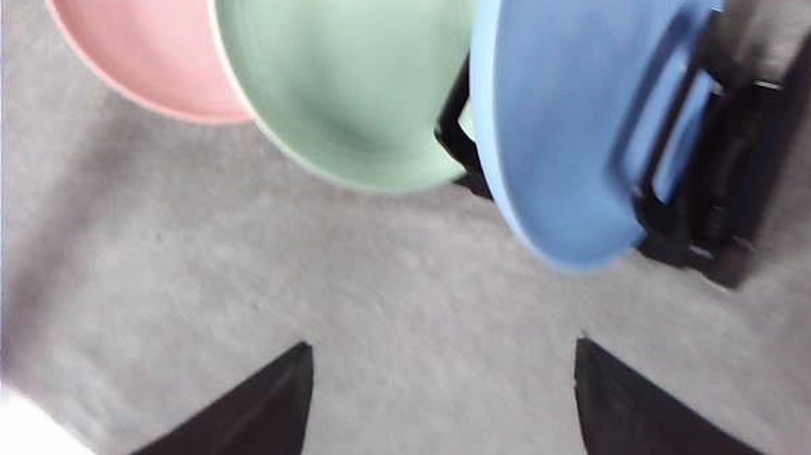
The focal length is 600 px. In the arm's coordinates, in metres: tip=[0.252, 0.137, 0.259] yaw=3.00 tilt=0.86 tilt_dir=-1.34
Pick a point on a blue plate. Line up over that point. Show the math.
Blue plate: at (592, 69)
Where the gripper would land: (607, 436)
Gap right in the picture ≈ 0.023 m, ignoring height (the point only appears left of the landing spot because of the viewpoint)
Gap up in the picture ≈ 0.167 m
Picture right, in the arm's axes = (cos(yaw), sin(yaw)) = (cos(3.00), sin(3.00)) = (-0.990, 0.141)
Picture up, in the arm's axes = (-sin(yaw), cos(yaw)) = (-0.141, -0.990)
Move = gap right × picture right + gap up × picture up = 0.023 × (-0.990, 0.141) + 0.167 × (-0.141, -0.990) = (-0.046, -0.162) m
Goal = tip + move = (0.252, 0.137) + (-0.046, -0.162) = (0.206, -0.025) m
Distance to move = √((-0.046)² + (-0.162)²) = 0.168 m
Lined up before the move (within 0.02 m)? 0.168 ≥ 0.02, so no
